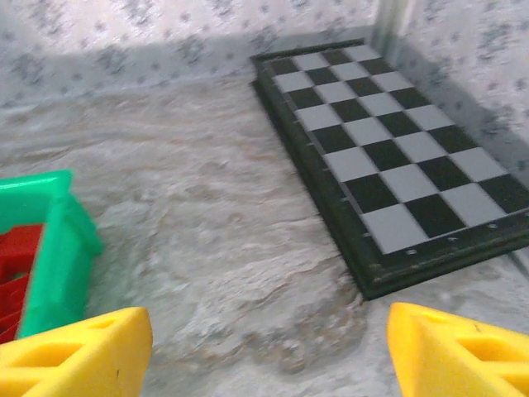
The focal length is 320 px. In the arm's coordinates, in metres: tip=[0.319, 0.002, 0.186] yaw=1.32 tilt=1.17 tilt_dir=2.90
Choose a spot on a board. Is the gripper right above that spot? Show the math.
Board: pixel (397, 157)
Spot straight below the gripper: below the image
Gap right in the image ≈ 0.129 m
Gap up in the image ≈ 0.212 m
Image right, in the arm's axes = (cos(yaw), sin(yaw)) = (cos(1.32), sin(1.32)) = (0.248, 0.969)
Image up, in the arm's axes = (-sin(yaw), cos(yaw)) = (-0.969, 0.248)
Move = gap right · image right + gap up · image up = 0.129 · (0.248, 0.969) + 0.212 · (-0.969, 0.248) = (-0.173, 0.178) m
Goal = tip + move = (0.319, 0.002) + (-0.173, 0.178) = (0.146, 0.180) m
Distance to move = √((-0.173)² + 0.178²) = 0.248 m
Lined up (within 0.02 m)? 0.248 ≥ 0.02, so no
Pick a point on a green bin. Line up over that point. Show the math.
Green bin: pixel (62, 248)
Spot straight below the gripper: below the image
Gap right in the image ≈ -0.157 m
Gap up in the image ≈ 0.099 m
Image right, in the arm's axes = (cos(yaw), sin(yaw)) = (cos(1.32), sin(1.32)) = (0.248, 0.969)
Image up, in the arm's axes = (-sin(yaw), cos(yaw)) = (-0.969, 0.248)
Move = gap right · image right + gap up · image up = -0.157 · (0.248, 0.969) + 0.099 · (-0.969, 0.248) = (-0.135, -0.128) m
Goal = tip + move = (0.319, 0.002) + (-0.135, -0.128) = (0.184, -0.126) m
Distance to move = √((-0.135)² + (-0.128)²) = 0.186 m
Lined up before the move (within 0.02 m)? 0.186 ≥ 0.02, so no
